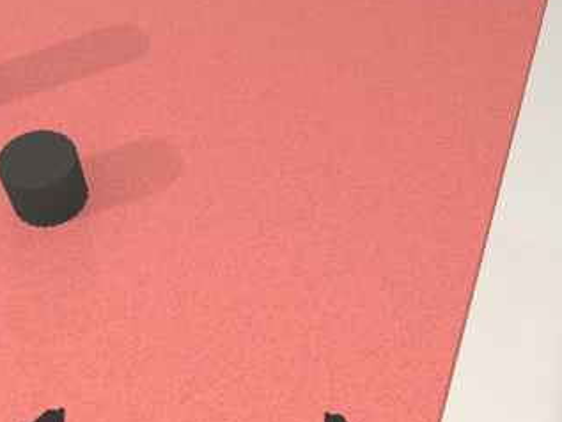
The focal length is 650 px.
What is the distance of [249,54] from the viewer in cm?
41.2

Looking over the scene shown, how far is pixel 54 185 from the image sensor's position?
303 millimetres

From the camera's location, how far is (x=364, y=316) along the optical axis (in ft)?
0.989

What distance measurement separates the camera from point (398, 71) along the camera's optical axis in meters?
0.407

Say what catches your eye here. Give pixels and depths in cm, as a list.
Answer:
- cap [43,178]: 30.2 cm

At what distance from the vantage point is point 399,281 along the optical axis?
0.314 metres

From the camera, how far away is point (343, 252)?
0.323 m

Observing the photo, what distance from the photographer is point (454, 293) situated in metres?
0.312

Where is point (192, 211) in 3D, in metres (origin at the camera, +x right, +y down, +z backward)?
(-0.046, 0.000, -0.333)

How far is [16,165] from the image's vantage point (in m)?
0.306

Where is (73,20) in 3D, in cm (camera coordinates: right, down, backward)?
(-14.0, -12.8, -42.6)

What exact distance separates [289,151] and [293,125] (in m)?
0.021
